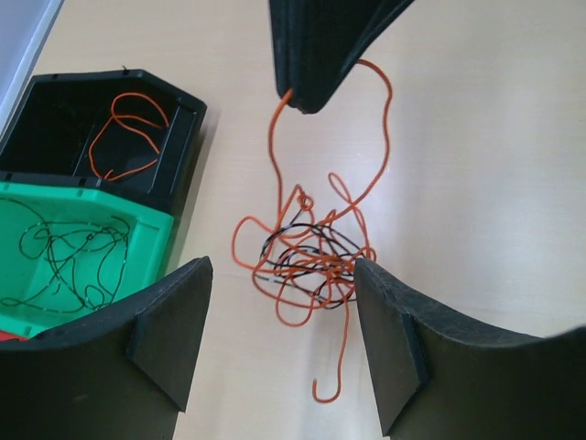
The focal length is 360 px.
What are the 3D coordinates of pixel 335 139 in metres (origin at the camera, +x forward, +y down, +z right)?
(0.337, -0.080, 0.038)

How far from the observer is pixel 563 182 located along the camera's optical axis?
10.76 inches

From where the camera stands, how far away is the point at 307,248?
0.308 metres

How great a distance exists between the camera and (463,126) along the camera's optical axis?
309mm

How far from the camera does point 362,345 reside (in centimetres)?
27.3

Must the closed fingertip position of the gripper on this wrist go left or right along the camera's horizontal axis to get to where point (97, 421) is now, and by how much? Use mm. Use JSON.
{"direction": "left", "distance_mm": 32}

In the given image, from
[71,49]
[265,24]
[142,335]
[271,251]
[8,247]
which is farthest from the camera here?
[71,49]

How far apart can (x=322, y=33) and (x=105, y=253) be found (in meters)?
0.329

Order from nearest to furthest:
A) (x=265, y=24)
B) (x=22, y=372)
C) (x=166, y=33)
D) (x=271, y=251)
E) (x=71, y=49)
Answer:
(x=22, y=372), (x=271, y=251), (x=265, y=24), (x=166, y=33), (x=71, y=49)

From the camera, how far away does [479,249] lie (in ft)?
0.897

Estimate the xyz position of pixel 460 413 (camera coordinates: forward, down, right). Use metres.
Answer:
(0.062, 0.033, 0.029)

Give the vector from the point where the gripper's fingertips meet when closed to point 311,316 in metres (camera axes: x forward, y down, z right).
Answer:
(0.140, 0.058, 0.019)

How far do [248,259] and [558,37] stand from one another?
337 millimetres

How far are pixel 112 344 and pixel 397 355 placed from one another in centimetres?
6.5

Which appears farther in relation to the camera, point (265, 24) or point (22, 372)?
point (265, 24)

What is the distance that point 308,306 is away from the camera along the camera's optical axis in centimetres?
29.3

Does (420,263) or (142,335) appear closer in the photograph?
(142,335)

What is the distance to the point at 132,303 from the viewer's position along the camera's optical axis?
0.095 meters

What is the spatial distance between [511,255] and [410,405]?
9.09 inches

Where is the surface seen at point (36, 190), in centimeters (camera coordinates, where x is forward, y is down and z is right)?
(31.1, -3.1, -22.8)

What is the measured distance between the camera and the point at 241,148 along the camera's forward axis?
1.191ft

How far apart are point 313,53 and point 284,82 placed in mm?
15

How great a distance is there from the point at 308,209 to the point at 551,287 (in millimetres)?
193

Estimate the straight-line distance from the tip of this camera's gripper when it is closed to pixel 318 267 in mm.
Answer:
153

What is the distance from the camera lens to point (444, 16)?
35.1 centimetres

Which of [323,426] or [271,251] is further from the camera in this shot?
[271,251]

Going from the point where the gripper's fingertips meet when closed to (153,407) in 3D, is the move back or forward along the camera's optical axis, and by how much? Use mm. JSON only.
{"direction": "back", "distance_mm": 59}
